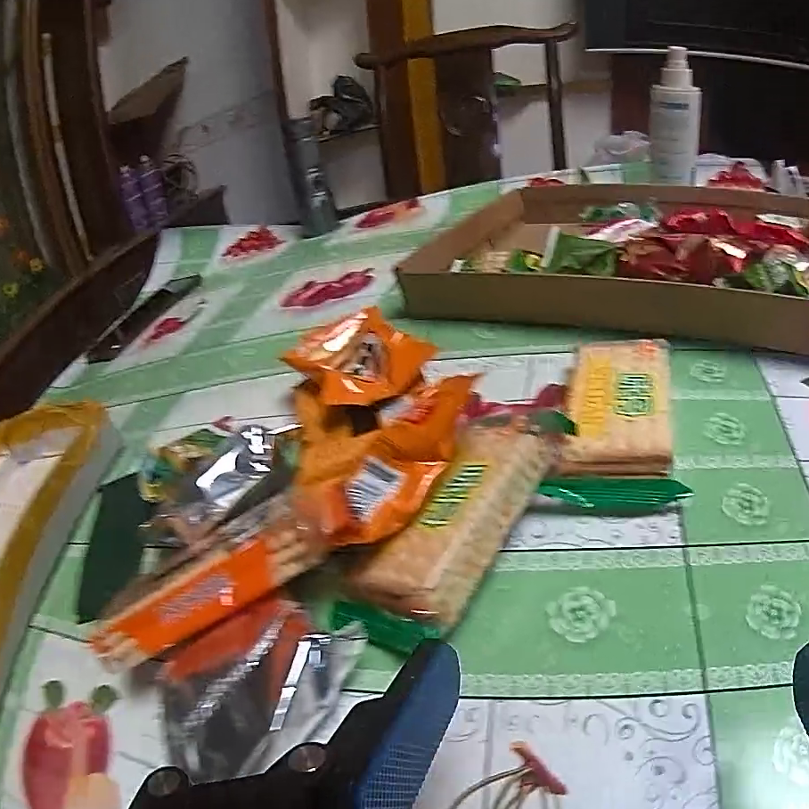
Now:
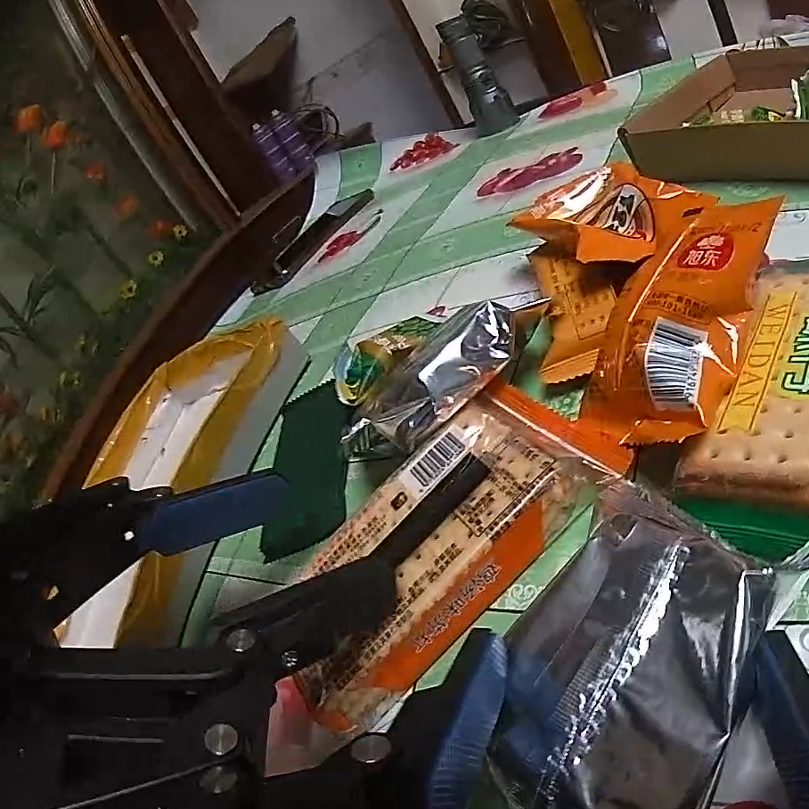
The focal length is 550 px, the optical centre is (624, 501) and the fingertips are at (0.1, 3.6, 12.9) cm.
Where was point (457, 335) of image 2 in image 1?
[232, 451]
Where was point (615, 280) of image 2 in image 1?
[353, 418]
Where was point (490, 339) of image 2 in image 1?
[255, 456]
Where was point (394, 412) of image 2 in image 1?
[181, 509]
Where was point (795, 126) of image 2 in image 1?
[533, 279]
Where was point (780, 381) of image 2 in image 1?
[422, 517]
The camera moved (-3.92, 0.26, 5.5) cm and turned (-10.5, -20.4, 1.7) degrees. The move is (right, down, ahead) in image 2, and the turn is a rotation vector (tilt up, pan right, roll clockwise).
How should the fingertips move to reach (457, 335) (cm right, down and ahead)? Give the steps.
Same point in image 1: (232, 451)
Lens distortion: too large to triangulate
Depth by eye ~ 17.7 cm
Right of the camera ~ -5.7 cm
Down from the camera ~ -5.7 cm
Offset = (right, down, depth) - fingertips = (-5.7, -5.7, 17.7) - (0.1, 3.6, 12.9) = (-5.8, -9.3, 4.8) cm
Would closing now pinch that exact spot? no
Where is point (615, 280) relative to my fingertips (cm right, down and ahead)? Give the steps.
Same point in image 1: (353, 418)
Lens distortion: too large to triangulate
Depth by eye ~ 19.8 cm
Right of the camera ~ -0.4 cm
Down from the camera ~ -8.5 cm
Offset = (right, down, depth) - fingertips = (-0.4, -8.5, 19.8) - (0.1, 3.6, 12.9) = (-0.5, -12.1, 6.9) cm
Would closing now pinch that exact spot? no
